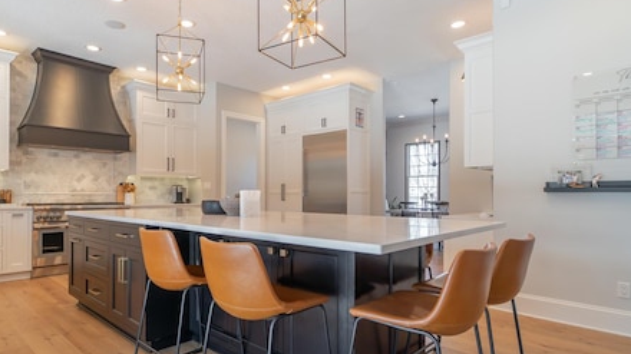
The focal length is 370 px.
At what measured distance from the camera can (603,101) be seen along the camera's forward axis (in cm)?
300

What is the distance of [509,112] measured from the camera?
3.40 metres

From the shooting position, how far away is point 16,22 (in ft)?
11.4

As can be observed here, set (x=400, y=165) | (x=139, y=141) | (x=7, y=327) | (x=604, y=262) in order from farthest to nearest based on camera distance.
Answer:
(x=400, y=165)
(x=139, y=141)
(x=604, y=262)
(x=7, y=327)

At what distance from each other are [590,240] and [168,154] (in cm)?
495

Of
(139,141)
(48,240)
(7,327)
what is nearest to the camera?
(7,327)

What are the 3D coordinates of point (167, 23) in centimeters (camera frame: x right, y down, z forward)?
(-157, -160, 375)

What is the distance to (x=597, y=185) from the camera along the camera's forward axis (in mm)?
2920

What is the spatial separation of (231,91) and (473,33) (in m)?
3.50

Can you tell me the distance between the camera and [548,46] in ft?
10.7

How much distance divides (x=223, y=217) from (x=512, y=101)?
2636 millimetres

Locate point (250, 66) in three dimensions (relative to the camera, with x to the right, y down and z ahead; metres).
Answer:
(-0.94, -1.53, 5.11)

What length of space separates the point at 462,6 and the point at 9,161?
5283 millimetres

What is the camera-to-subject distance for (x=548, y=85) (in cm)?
323

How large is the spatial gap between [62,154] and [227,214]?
3589 mm

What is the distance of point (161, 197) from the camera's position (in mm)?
5703

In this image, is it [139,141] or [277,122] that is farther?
[277,122]

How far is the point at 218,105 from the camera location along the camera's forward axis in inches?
227

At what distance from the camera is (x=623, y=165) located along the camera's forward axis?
9.61 feet

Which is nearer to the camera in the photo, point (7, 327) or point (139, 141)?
point (7, 327)

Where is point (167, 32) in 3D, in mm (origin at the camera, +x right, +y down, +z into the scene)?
(-1664, -1604, 3963)

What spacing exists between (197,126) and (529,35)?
4.42 m
